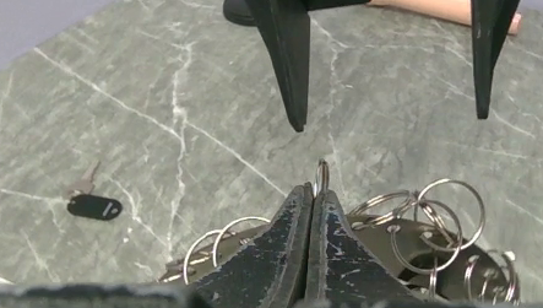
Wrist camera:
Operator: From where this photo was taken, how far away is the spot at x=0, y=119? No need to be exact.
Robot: ~61cm
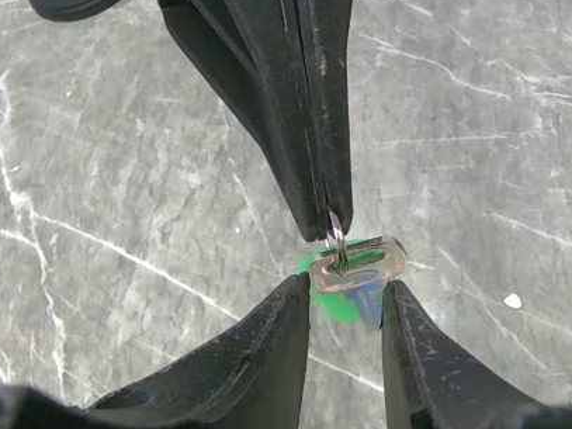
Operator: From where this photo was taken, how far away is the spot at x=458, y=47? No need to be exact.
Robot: ~44cm
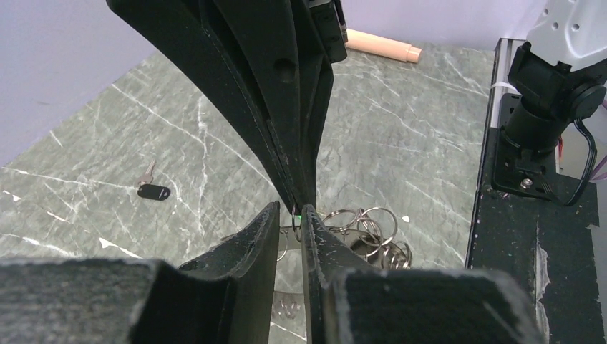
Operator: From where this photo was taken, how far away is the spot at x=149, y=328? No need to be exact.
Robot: ~3cm
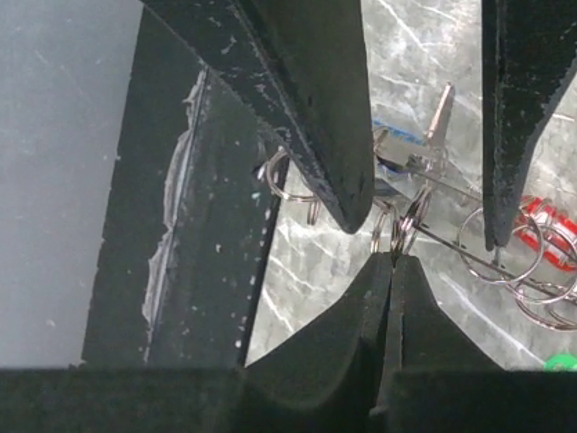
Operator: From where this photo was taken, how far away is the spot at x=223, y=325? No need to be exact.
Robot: ~39cm
